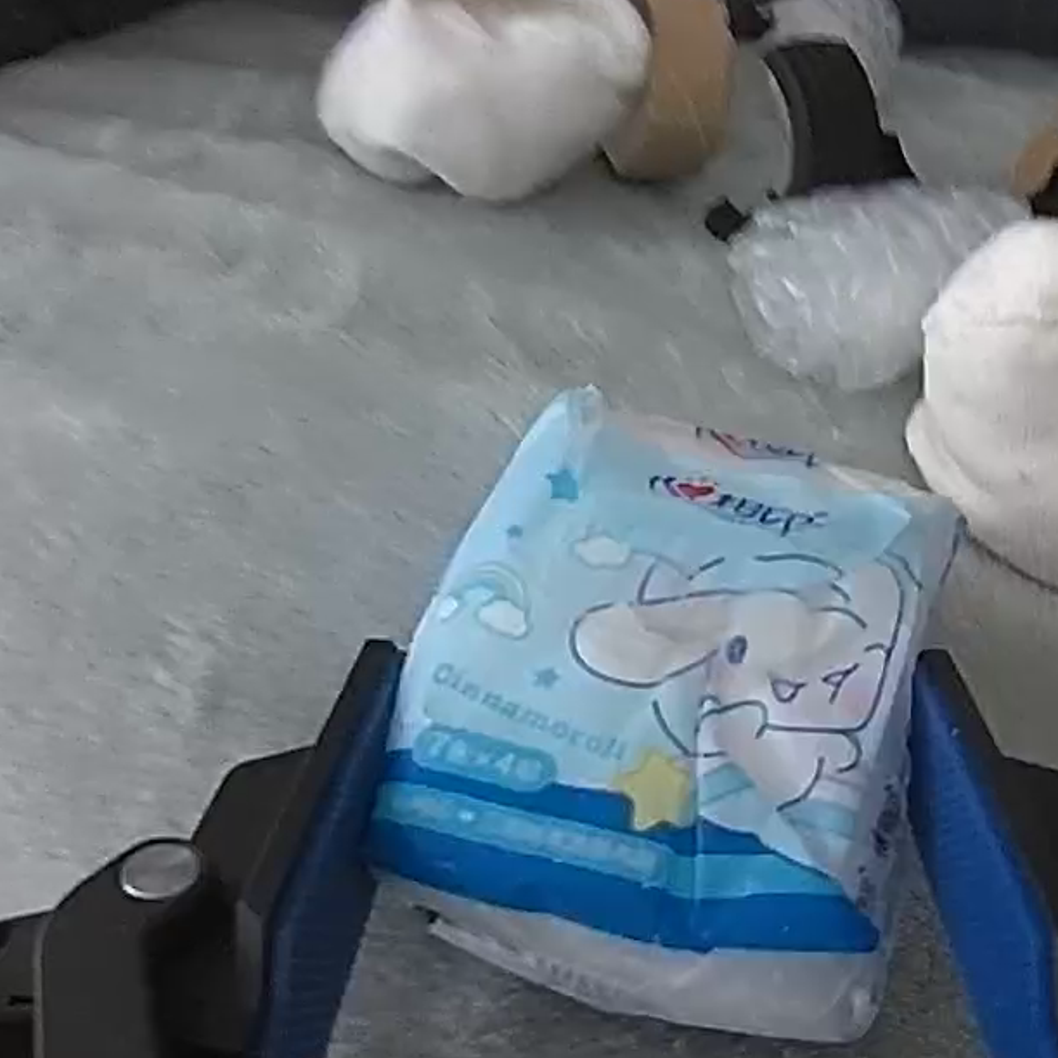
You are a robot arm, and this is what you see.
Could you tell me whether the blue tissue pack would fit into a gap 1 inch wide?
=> No
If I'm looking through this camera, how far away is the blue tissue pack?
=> 3.9 inches
